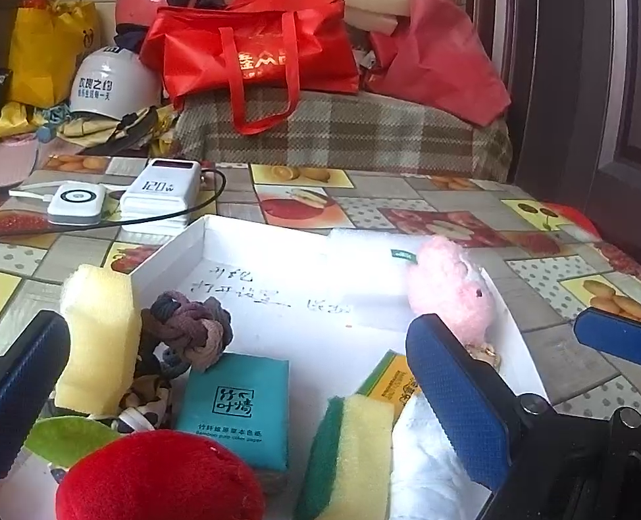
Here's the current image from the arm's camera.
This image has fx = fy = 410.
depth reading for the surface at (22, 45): 56.4 cm
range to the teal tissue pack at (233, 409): 17.0 cm
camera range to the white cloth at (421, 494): 13.3 cm
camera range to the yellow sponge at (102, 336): 12.5 cm
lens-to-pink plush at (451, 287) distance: 23.5 cm
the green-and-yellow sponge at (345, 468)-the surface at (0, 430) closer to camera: the surface at (0, 430)
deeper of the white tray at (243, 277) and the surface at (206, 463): the white tray at (243, 277)
